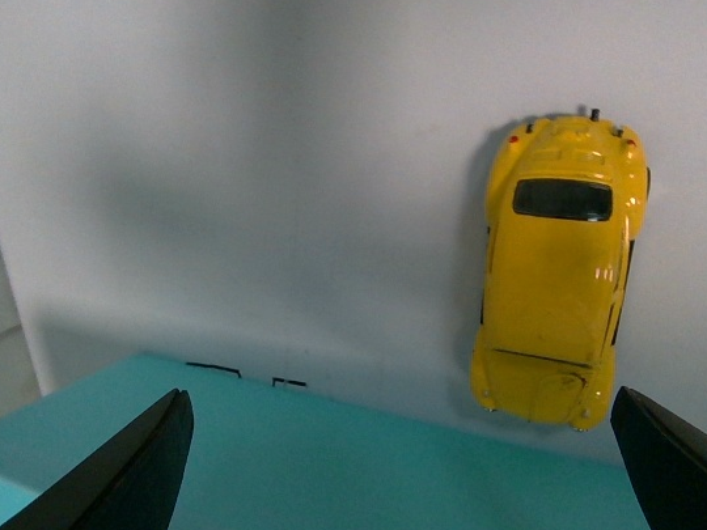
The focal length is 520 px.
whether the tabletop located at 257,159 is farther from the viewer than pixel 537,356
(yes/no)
yes
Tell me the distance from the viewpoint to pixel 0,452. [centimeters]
~19.3 centimeters
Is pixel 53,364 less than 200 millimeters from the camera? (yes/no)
no
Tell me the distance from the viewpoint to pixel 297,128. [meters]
~0.212 meters
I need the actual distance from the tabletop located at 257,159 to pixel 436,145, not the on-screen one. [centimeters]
~7.9 centimeters
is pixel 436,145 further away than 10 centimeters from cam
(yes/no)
yes
